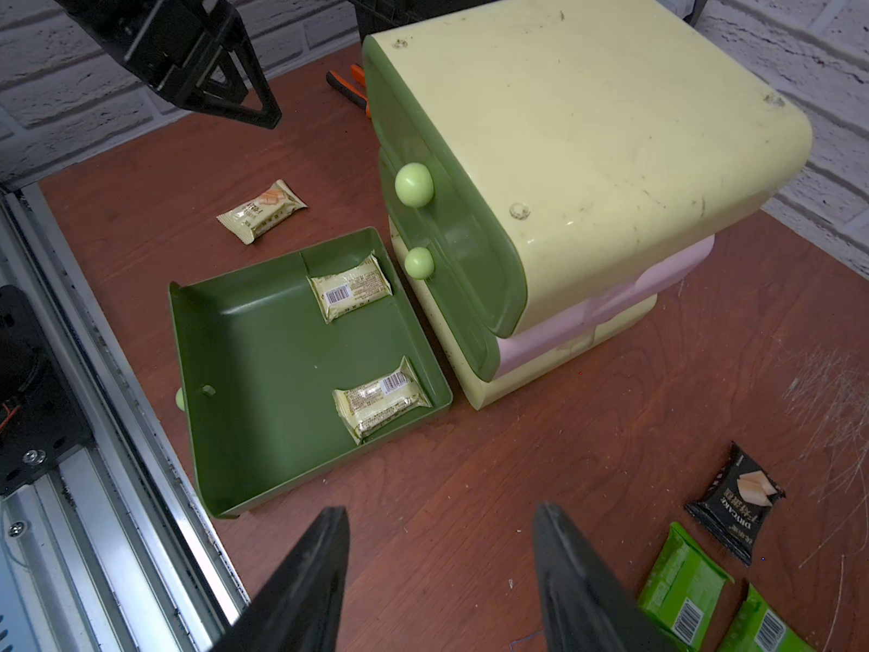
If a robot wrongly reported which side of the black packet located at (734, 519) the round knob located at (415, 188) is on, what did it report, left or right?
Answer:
right
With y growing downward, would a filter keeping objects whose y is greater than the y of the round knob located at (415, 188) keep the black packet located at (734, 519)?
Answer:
yes
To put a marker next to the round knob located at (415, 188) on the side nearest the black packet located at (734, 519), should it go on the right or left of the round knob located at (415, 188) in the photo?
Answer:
right
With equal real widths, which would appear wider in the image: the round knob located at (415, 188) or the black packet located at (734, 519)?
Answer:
the round knob
